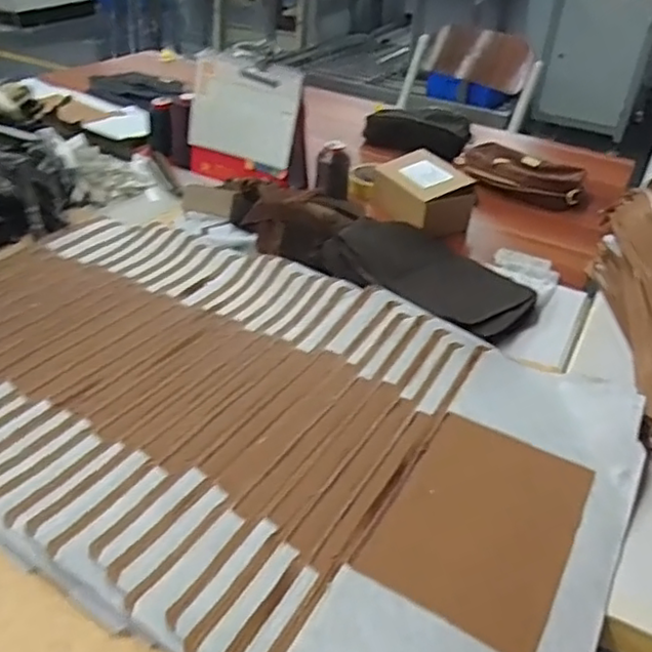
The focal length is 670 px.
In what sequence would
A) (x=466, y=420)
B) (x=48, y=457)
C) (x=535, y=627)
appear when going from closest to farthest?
(x=535, y=627), (x=48, y=457), (x=466, y=420)

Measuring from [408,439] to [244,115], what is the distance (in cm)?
58.2

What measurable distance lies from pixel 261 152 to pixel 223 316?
0.344 metres

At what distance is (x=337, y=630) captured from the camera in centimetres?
44.4

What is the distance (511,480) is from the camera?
55.8 cm

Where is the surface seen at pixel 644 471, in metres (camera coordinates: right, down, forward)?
(0.275, 0.125, 0.578)

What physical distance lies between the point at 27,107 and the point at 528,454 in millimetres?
876

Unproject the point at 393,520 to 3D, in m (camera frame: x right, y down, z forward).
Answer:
(0.053, 0.152, 0.524)

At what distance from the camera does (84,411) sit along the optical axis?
597 millimetres

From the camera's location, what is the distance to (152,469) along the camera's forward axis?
552 millimetres

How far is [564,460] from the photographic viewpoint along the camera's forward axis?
586 mm

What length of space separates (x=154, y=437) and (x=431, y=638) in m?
0.281

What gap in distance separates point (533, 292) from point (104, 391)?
1.666 ft

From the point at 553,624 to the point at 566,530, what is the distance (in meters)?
0.085

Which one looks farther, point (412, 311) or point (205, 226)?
point (205, 226)

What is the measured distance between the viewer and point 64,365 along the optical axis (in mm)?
642

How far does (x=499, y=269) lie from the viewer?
2.862ft

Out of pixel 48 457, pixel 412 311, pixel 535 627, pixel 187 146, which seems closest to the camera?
pixel 535 627

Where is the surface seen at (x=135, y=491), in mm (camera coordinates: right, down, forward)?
(-150, 131, 529)

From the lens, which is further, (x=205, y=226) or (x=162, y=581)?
(x=205, y=226)

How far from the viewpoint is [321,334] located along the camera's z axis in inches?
27.76

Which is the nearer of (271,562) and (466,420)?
(271,562)

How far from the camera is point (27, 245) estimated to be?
819 mm
